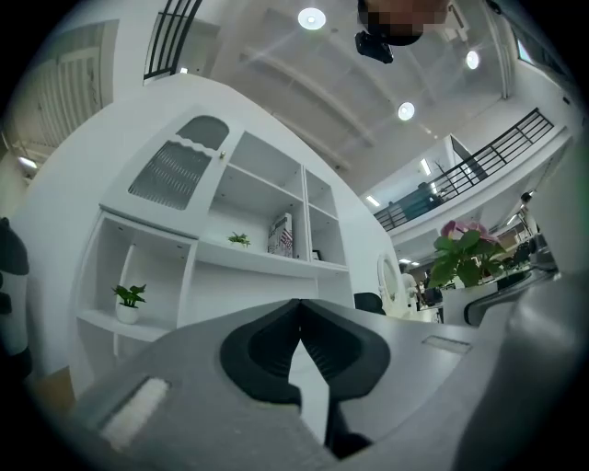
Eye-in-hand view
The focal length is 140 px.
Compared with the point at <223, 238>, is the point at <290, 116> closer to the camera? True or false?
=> false
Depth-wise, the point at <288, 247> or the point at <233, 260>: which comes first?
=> the point at <233, 260>
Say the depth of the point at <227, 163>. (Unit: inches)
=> 18.3 inches
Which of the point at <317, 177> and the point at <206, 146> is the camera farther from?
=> the point at <317, 177>
